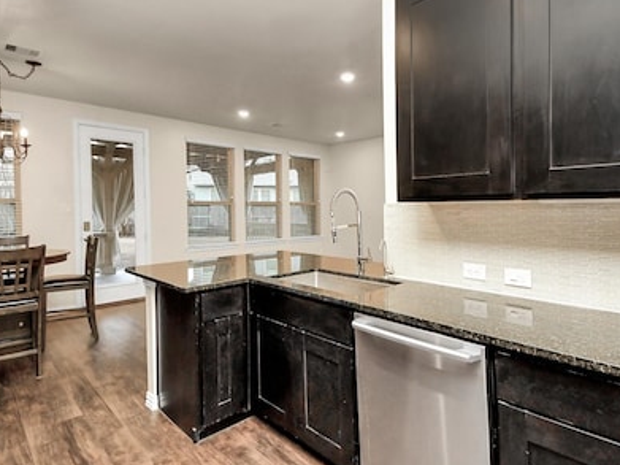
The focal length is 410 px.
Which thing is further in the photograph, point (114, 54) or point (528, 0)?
point (114, 54)

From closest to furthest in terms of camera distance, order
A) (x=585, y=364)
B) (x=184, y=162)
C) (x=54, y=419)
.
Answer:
(x=585, y=364)
(x=54, y=419)
(x=184, y=162)

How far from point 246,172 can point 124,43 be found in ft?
12.7

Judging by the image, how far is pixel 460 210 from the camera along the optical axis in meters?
2.02

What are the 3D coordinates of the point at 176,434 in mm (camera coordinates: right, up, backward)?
(-749, -1138, -2444)

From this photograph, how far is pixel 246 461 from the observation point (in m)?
2.19

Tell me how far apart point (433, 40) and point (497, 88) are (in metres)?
0.40

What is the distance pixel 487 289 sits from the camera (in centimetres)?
193

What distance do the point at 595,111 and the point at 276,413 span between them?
210 centimetres

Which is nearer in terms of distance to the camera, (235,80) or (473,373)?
(473,373)

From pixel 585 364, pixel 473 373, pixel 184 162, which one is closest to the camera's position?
pixel 585 364

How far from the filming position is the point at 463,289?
2.00 m

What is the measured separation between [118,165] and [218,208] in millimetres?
1630

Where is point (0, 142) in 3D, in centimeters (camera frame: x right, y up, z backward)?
(-265, 79, -361)

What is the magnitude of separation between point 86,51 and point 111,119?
6.82 ft

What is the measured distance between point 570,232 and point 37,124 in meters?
5.31

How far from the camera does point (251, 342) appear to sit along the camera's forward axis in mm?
2466

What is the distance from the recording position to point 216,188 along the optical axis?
657 centimetres

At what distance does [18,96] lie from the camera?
15.0 feet

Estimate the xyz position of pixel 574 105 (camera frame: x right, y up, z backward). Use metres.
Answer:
(0.91, 0.44, -1.31)

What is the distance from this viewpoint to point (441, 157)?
1736mm

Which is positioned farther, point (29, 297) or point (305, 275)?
point (29, 297)

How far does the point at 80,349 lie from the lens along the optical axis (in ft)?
12.6
